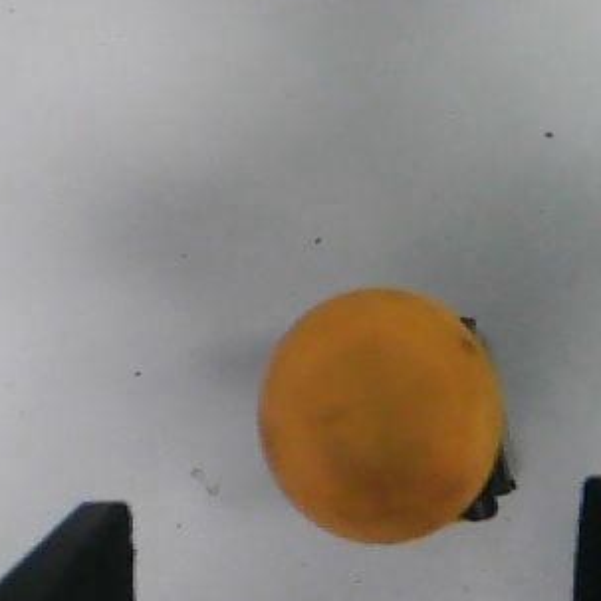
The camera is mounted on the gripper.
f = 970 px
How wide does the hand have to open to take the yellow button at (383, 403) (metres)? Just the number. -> 0.039
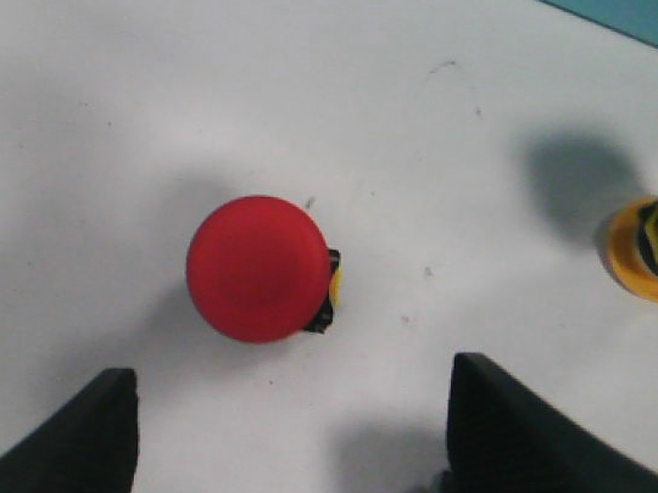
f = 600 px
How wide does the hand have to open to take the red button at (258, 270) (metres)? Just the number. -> 0.038
